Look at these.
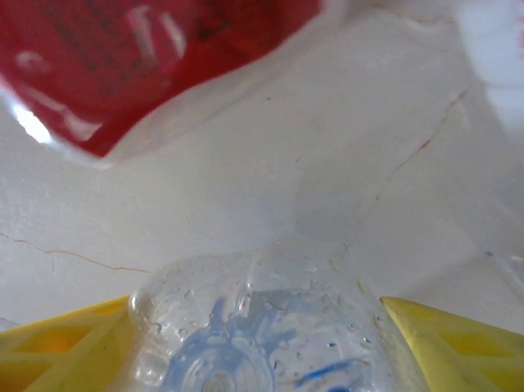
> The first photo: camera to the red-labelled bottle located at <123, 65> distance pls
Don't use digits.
Ten centimetres
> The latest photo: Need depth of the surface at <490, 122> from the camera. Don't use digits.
Ten centimetres
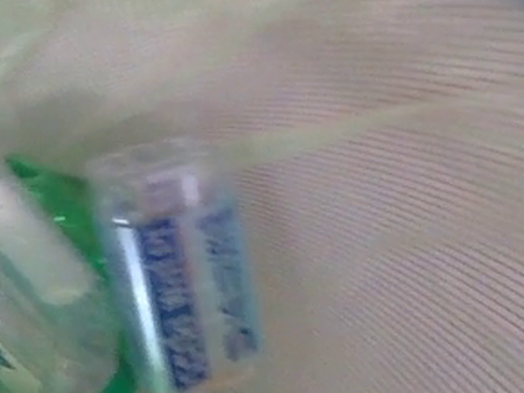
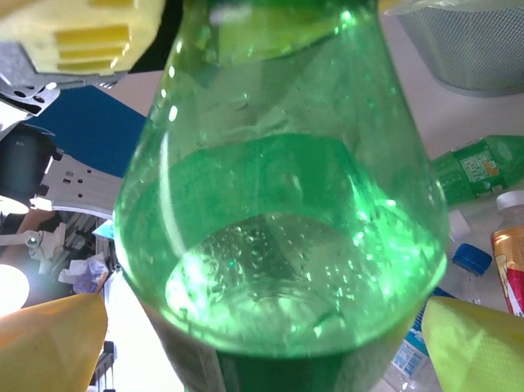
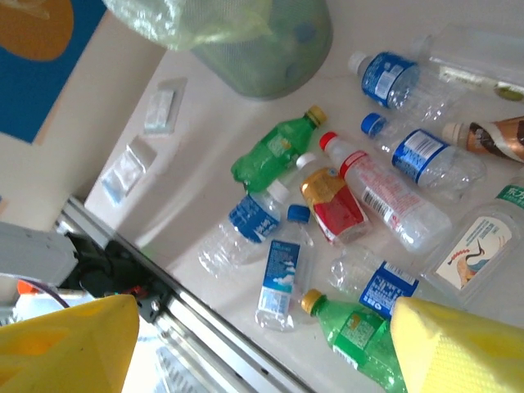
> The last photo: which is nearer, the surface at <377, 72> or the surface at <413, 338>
The surface at <413, 338>
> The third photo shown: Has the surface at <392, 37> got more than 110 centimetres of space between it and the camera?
No
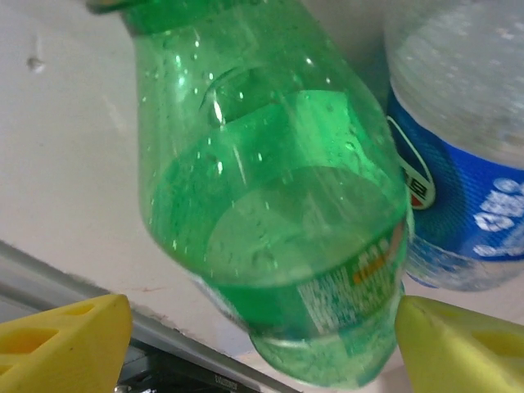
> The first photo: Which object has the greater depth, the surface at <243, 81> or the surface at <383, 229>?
The surface at <383, 229>
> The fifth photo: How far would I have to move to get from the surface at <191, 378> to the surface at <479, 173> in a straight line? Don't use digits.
Twenty-five centimetres
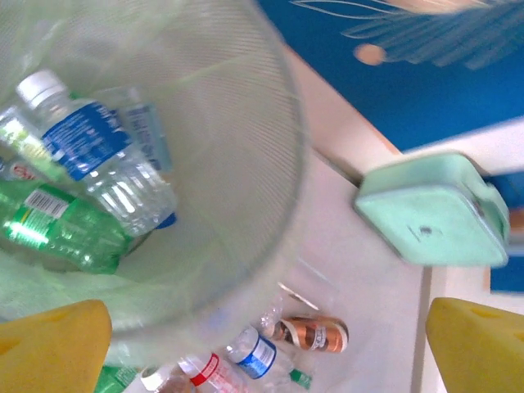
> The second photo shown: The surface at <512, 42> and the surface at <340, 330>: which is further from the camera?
The surface at <340, 330>
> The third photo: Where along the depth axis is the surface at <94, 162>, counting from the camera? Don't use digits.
Seventy-one centimetres
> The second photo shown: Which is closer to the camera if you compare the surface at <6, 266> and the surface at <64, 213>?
The surface at <6, 266>
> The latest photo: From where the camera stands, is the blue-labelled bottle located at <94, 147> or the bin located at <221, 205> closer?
The blue-labelled bottle
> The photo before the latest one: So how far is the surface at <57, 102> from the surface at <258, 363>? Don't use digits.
Twenty-six centimetres
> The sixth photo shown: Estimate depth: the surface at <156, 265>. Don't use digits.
Thirty-two centimetres
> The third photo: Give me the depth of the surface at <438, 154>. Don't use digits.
Forty-two centimetres
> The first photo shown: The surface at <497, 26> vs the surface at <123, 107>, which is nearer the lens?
The surface at <497, 26>
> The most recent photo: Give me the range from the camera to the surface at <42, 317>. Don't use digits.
Eight centimetres
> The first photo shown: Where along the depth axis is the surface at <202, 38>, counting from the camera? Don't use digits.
Nine centimetres
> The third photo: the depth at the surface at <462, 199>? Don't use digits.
Thirty-five centimetres
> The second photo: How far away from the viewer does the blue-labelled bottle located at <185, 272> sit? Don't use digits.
Twenty-nine centimetres
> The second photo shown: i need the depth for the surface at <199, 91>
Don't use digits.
Twenty-eight centimetres
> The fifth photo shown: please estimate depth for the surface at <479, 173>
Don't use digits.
Seven centimetres
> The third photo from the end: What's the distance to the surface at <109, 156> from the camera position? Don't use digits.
Seventy-four centimetres
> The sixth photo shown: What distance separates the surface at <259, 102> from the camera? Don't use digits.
Twenty-eight centimetres
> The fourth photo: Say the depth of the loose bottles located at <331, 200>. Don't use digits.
Forty centimetres
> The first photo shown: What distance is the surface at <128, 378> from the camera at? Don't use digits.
Seven centimetres
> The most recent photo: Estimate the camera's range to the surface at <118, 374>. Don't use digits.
Thirty-five centimetres
